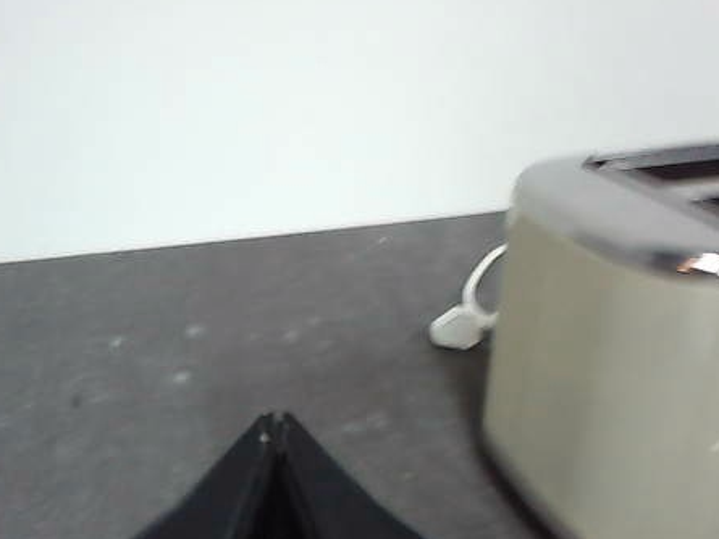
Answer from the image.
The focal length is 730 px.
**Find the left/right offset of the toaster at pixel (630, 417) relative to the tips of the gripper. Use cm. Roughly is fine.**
right by 15

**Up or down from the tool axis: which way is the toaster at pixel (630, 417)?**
down

